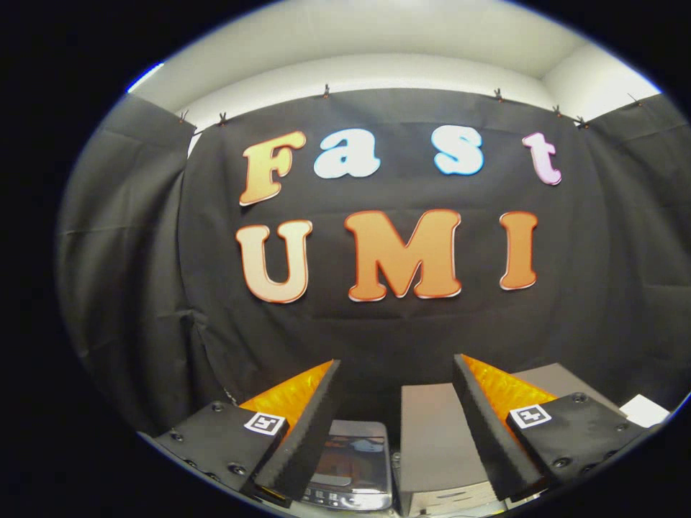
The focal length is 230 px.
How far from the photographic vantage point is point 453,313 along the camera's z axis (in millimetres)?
688

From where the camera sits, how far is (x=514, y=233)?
25.44 inches

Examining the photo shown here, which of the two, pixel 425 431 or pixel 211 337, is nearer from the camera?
pixel 425 431

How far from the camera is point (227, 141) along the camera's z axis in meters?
0.883

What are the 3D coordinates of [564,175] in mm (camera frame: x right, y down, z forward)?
(922, -449, 597)

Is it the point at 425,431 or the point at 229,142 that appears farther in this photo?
the point at 229,142

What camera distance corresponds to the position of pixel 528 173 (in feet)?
2.075

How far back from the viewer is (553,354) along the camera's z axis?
60.3 centimetres

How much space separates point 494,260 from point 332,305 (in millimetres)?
572

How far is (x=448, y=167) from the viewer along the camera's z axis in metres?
0.695

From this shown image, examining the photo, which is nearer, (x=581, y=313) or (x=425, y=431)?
(x=425, y=431)

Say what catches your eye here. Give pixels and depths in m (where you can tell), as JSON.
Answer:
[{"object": "small washing machine", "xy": [353, 460]}, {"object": "grey box", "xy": [432, 438]}, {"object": "black cloth wall", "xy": [395, 323], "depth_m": 0.721}, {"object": "white block", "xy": [645, 410]}]

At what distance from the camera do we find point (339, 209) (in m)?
0.759

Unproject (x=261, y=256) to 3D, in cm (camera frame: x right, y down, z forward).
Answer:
(-31.0, -1.1, 81.1)

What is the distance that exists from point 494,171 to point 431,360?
2.708ft

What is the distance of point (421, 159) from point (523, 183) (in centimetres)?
41.3

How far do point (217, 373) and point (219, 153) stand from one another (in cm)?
113.6

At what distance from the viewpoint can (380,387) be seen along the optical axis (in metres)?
0.736
